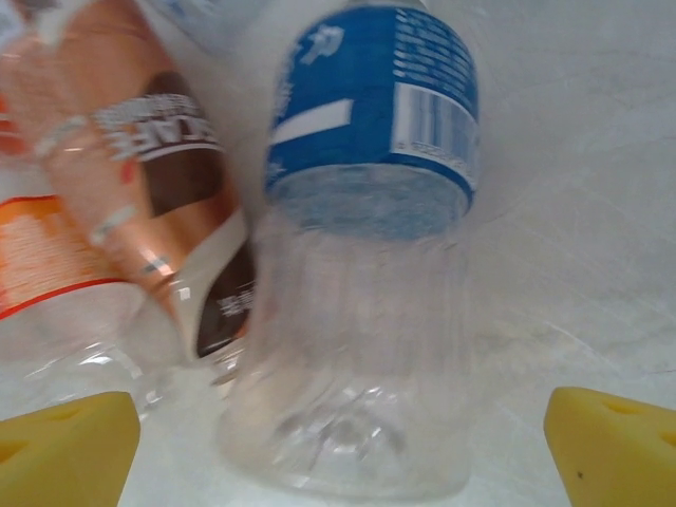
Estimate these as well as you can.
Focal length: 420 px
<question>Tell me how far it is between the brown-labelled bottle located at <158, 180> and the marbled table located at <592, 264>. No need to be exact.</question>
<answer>Estimated: 15 centimetres.</answer>
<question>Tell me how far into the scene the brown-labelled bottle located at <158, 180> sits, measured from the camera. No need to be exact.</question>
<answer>Maybe 13 centimetres.</answer>
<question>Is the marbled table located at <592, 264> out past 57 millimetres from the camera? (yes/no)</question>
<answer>Yes.</answer>
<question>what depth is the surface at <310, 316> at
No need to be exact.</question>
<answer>Looks like 17 centimetres.</answer>
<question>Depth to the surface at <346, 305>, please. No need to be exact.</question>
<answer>Maybe 16 centimetres.</answer>
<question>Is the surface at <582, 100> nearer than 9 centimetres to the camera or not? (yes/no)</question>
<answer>No.</answer>
